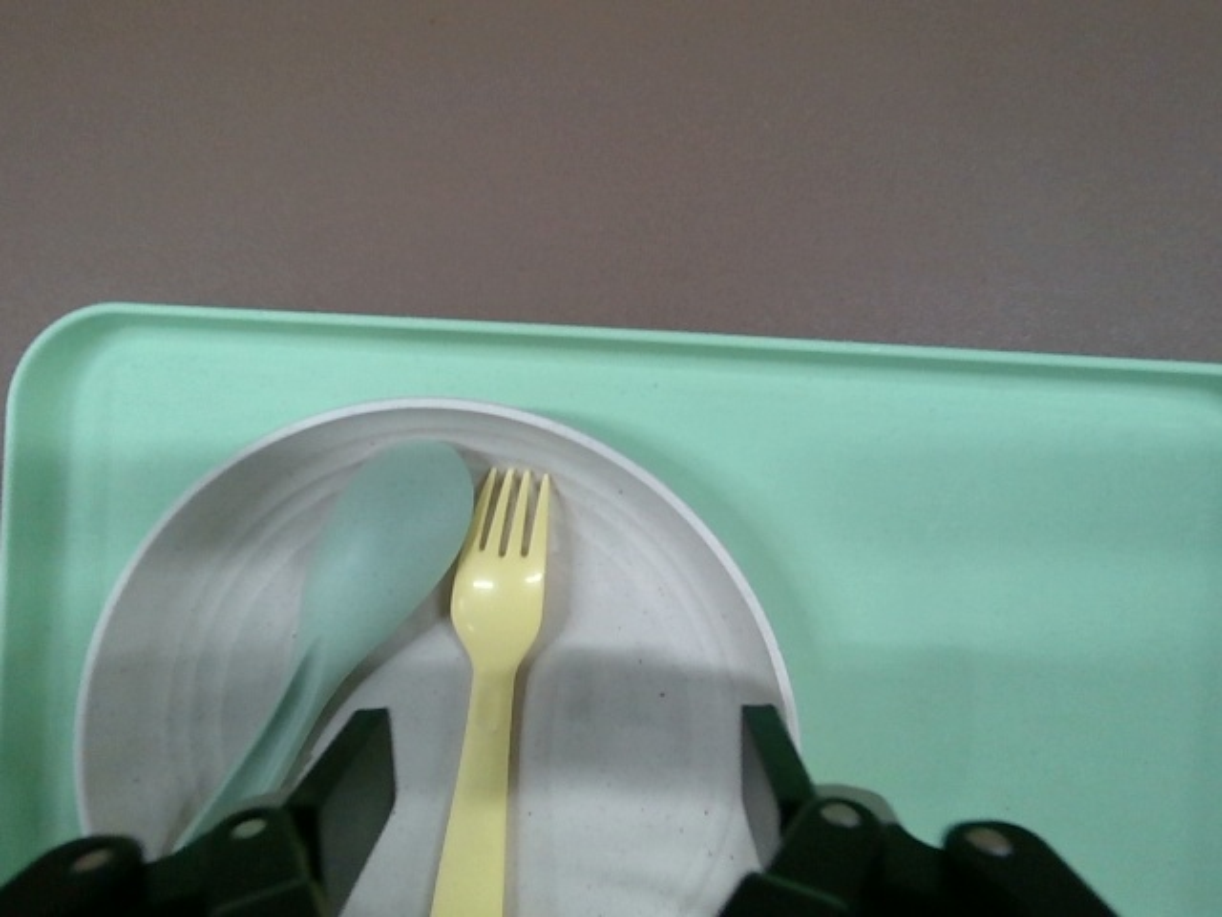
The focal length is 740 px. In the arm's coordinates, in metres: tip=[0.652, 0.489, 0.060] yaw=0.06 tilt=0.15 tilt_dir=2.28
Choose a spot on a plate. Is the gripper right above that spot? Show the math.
Plate: pixel (655, 648)
Spot straight below the gripper: (594, 663)
Error right in the image ≈ 0.018 m
Error up in the image ≈ 0.004 m
Image right, in the arm's axes = (cos(yaw), sin(yaw)) = (cos(0.06), sin(0.06)) = (0.998, 0.060)
Image up, in the arm's axes = (-sin(yaw), cos(yaw)) = (-0.060, 0.998)
Move = error right × image right + error up × image up = 0.018 × (0.998, 0.060) + 0.004 × (-0.060, 0.998) = (0.018, 0.005) m
Target = tip + move = (0.652, 0.489) + (0.018, 0.005) = (0.670, 0.494) m
Distance to move = √(0.018² + 0.005²) = 0.019 m
Lined up (within 0.02 m)? 0.019 < 0.02, so yes
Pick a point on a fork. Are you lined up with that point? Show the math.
Fork: pixel (503, 562)
Spot straight below the gripper: (594, 663)
Error right in the image ≈ -0.023 m
Error up in the image ≈ 0.031 m
Image right, in the arm's axes = (cos(yaw), sin(yaw)) = (cos(0.06), sin(0.06)) = (0.998, 0.060)
Image up, in the arm's axes = (-sin(yaw), cos(yaw)) = (-0.060, 0.998)
Move = error right × image right + error up × image up = -0.023 × (0.998, 0.060) + 0.031 × (-0.060, 0.998) = (-0.025, 0.030) m
Target = tip + move = (0.652, 0.489) + (-0.025, 0.030) = (0.627, 0.519) m
Distance to move = √((-0.025)² + 0.030²) = 0.039 m
Lined up (within 0.02 m)? 0.039 ≥ 0.02, so no
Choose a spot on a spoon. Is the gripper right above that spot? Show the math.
Spoon: pixel (392, 533)
Spot straight below the gripper: (594, 663)
Error right in the image ≈ -0.050 m
Error up in the image ≈ 0.041 m
Image right, in the arm's axes = (cos(yaw), sin(yaw)) = (cos(0.06), sin(0.06)) = (0.998, 0.060)
Image up, in the arm's axes = (-sin(yaw), cos(yaw)) = (-0.060, 0.998)
Move = error right × image right + error up × image up = -0.050 × (0.998, 0.060) + 0.041 × (-0.060, 0.998) = (-0.052, 0.038) m
Target = tip + move = (0.652, 0.489) + (-0.052, 0.038) = (0.600, 0.527) m
Distance to move = √((-0.052)² + 0.038²) = 0.064 m
Lined up (within 0.02 m)? 0.064 ≥ 0.02, so no
